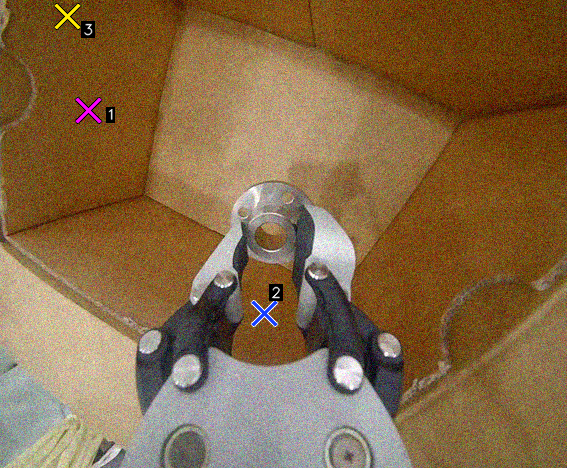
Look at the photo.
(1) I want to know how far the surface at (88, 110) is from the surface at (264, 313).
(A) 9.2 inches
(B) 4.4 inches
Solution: (A) 9.2 inches
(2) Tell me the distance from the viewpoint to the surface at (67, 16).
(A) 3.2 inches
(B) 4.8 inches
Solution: (B) 4.8 inches
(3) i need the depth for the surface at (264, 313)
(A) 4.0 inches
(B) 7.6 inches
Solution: (B) 7.6 inches
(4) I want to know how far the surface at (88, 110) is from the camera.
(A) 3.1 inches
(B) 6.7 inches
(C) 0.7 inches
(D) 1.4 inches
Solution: (B) 6.7 inches
